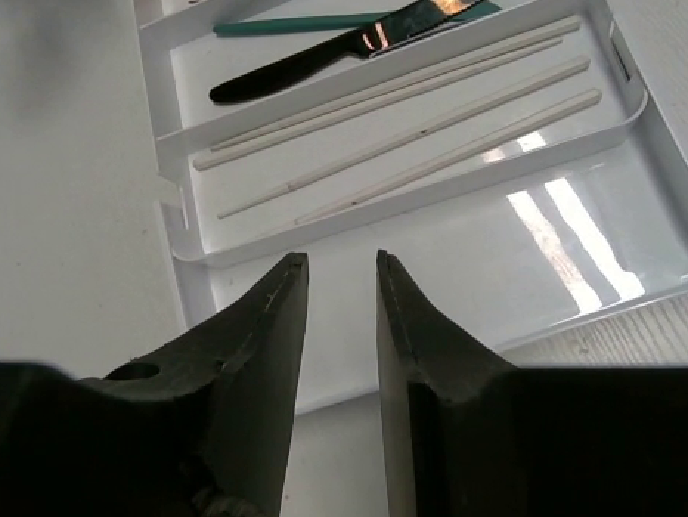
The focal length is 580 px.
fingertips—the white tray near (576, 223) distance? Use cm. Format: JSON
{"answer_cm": 19.5}
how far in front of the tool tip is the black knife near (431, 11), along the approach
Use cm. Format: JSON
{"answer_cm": 22.6}
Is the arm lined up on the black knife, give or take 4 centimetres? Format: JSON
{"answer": false}
